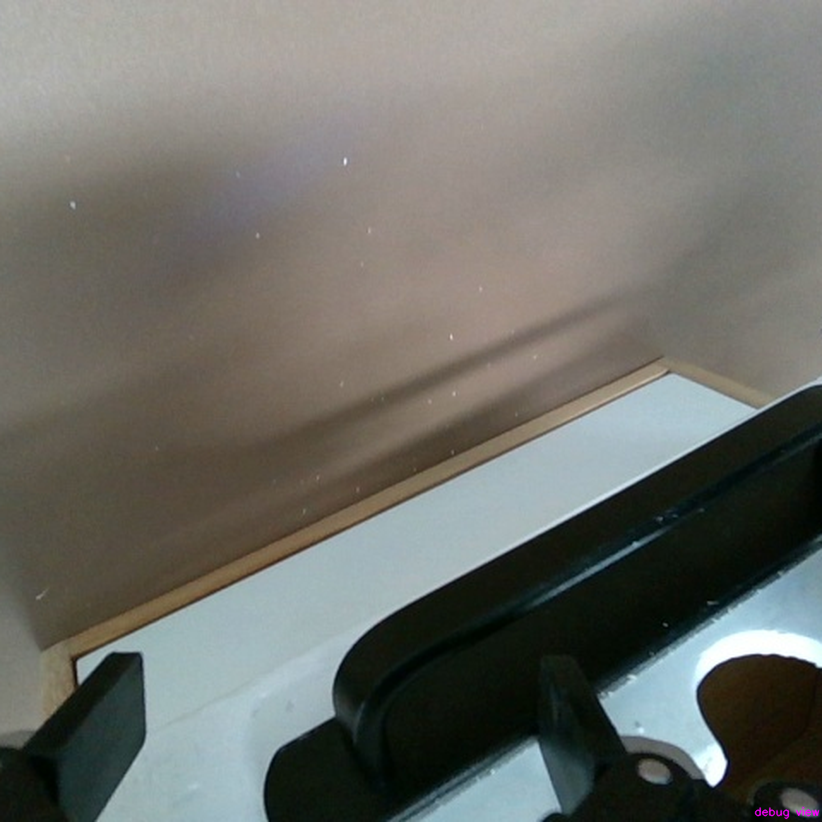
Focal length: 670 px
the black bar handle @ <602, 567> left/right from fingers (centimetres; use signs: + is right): 6.3
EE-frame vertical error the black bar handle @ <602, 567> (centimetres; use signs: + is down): -2.7
